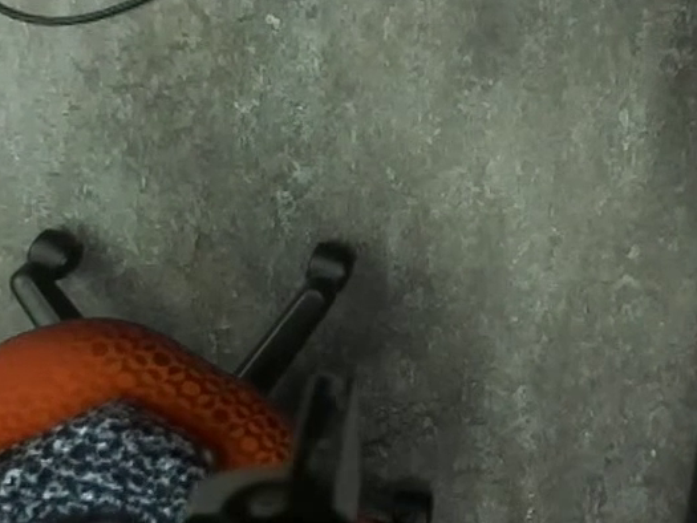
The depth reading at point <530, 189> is 1.09 m.
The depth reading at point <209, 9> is 1.10 m.
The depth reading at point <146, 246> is 1.21 m.
